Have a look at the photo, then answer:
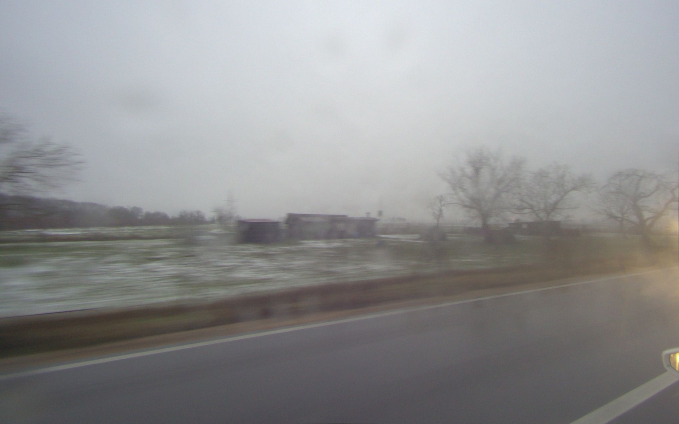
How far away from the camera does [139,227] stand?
40177mm

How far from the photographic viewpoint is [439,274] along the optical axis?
12.3m

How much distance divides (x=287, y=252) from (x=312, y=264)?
20.9 ft

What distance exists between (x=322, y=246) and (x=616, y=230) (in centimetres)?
1977

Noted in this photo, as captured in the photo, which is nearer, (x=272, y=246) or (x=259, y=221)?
(x=272, y=246)

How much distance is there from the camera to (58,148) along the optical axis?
95.0 feet

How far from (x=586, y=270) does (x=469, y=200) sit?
26.1 m

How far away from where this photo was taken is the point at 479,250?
25.9m

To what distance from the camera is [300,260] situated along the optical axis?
19.5m

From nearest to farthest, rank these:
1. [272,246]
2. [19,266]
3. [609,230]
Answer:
[19,266], [609,230], [272,246]

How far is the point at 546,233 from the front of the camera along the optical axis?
15.8m

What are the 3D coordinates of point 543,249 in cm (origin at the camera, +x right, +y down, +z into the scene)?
(909, 153, 1569)

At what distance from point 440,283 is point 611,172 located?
126 ft

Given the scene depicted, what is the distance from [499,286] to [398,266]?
8.51 m

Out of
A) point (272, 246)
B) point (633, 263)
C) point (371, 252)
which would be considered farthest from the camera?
point (272, 246)

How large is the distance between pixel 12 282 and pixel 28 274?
6.45ft

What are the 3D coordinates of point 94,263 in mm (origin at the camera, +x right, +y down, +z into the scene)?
(-12814, 2429, 18051)

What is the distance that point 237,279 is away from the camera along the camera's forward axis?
1333 centimetres

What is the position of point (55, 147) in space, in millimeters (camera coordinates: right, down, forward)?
(-23956, -5350, 29100)

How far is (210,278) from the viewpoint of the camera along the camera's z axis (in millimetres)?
13243

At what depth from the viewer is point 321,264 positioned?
59.8 ft

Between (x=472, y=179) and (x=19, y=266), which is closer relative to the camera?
(x=19, y=266)

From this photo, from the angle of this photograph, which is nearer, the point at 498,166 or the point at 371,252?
the point at 371,252
